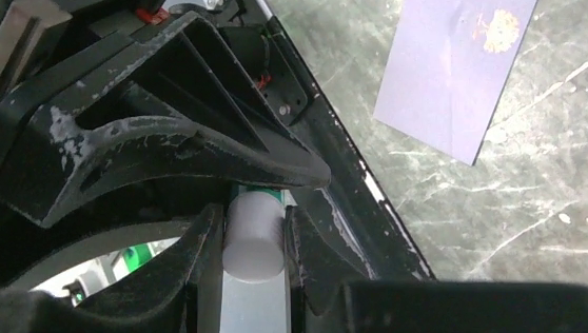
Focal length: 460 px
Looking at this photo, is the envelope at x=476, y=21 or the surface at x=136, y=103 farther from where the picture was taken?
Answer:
envelope at x=476, y=21
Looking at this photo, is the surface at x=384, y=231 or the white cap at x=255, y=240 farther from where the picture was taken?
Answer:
surface at x=384, y=231
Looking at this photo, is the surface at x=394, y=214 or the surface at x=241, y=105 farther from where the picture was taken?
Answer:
surface at x=394, y=214
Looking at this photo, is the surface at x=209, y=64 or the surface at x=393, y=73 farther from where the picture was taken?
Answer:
surface at x=393, y=73
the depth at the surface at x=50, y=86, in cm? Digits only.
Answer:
7.9
